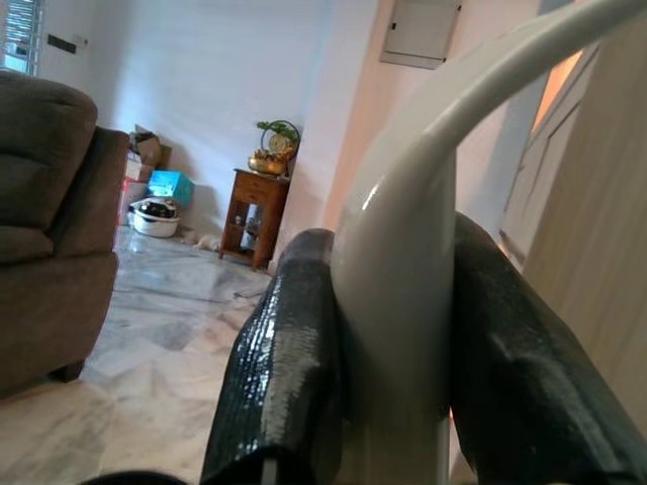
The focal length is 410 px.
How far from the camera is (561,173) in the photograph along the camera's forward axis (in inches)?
32.51

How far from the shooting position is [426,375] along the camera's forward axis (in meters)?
0.068

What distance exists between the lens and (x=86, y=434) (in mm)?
1139

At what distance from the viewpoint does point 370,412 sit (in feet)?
0.234

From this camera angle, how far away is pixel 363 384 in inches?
2.75

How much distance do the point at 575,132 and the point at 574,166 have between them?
7.1 centimetres

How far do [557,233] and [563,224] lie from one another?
0.021 meters

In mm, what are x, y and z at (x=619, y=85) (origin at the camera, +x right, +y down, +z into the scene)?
(590, -299, 812)

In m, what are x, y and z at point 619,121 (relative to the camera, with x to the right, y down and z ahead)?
(0.592, -0.227, 0.813)

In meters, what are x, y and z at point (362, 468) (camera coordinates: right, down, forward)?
(0.007, 0.042, 0.074)

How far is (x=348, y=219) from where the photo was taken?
2.57 inches

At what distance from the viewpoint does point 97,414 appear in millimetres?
1227

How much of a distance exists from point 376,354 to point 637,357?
959 millimetres

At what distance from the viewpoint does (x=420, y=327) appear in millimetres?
65

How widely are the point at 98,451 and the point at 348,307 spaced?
1.319m

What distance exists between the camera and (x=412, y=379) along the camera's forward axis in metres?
0.068
